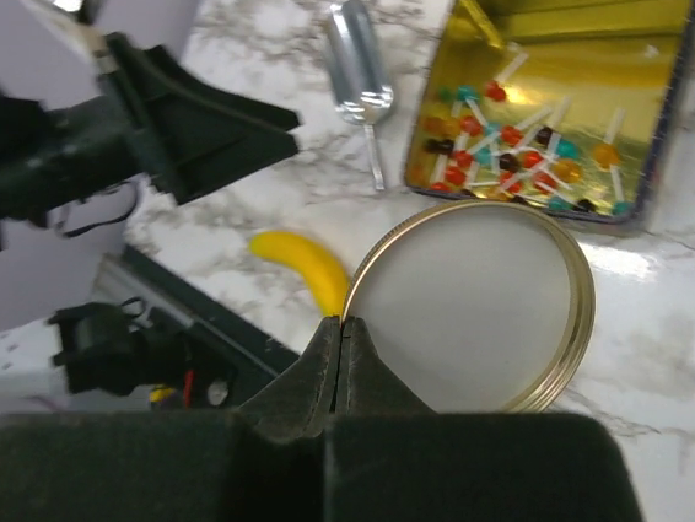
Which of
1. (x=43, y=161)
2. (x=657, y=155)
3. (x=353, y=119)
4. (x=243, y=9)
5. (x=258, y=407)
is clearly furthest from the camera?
(x=243, y=9)

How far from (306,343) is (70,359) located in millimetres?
225

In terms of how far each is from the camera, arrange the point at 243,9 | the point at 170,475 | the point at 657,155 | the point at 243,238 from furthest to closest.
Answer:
the point at 243,9 → the point at 243,238 → the point at 657,155 → the point at 170,475

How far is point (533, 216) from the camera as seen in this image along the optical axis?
0.146 m

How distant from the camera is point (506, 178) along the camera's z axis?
0.363 metres

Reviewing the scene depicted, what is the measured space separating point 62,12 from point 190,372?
1.313 ft

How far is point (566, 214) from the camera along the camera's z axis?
0.294 metres

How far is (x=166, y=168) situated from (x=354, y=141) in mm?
236

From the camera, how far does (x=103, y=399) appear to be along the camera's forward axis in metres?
0.716

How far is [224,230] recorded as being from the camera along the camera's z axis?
599 millimetres

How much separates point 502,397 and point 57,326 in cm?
47.1

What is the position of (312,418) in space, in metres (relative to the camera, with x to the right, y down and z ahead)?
(-0.005, 0.024, 0.074)

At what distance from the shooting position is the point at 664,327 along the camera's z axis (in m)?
0.292

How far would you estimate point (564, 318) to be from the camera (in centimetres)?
15.8

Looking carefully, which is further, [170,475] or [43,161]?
[43,161]

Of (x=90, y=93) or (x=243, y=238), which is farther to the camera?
(x=90, y=93)

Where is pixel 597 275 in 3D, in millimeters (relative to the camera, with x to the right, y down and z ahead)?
(171, 10, 322)

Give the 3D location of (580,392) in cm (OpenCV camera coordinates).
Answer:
(15.7, 8.8, 31.7)

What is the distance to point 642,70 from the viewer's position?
1.050 feet

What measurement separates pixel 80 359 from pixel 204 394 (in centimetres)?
13.9

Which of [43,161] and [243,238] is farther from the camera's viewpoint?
[243,238]

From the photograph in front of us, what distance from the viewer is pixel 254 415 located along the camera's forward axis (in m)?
0.073

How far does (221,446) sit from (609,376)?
33.3 centimetres
